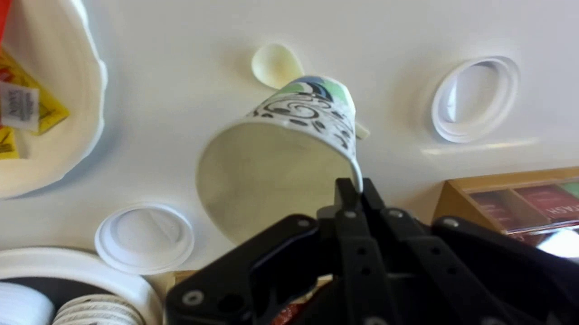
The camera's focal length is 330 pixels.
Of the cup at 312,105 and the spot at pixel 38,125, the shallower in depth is the cup at 312,105.
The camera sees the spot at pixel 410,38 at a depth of 29.9 cm.
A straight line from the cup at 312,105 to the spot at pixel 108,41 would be 17.5 cm long.
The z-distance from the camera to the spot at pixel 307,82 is 22.1 cm.
